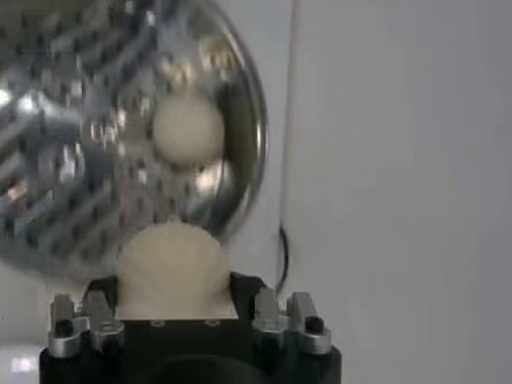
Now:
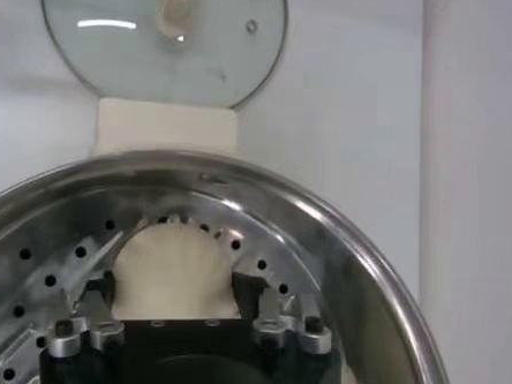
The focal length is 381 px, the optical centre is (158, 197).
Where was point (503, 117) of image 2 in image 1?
[333, 32]
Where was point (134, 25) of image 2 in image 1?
out of view
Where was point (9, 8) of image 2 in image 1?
out of view
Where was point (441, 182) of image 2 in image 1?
[300, 82]
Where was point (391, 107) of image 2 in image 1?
[269, 27]
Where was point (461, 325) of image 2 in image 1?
[307, 169]
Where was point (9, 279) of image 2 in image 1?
[14, 34]
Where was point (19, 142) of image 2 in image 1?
hidden
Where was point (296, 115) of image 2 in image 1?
hidden
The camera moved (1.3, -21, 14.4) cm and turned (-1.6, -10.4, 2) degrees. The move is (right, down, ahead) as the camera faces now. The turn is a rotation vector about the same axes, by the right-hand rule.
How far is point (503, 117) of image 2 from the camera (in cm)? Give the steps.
Same point in image 1: (333, 32)
Lens distortion: small
Without the rotation = (333, 32) rotated by (1.6, 10.4, -2) degrees = (422, -8)
Disparity in y = -8 − 117 = -125 px
Pixels from centre = -8 − 197 = -205 px
Depth = (focal length × move down − pixels from centre × move ahead) / disparity = (381 × (-21) − (-205) × 14.4) / (-125) = (-8001 − (-2952)) / (-125) = -5049 / (-125) = 40.4 cm
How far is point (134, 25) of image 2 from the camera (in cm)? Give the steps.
Same point in image 1: out of view, so can't triangulate
Estimated depth ≈ 41.8 cm
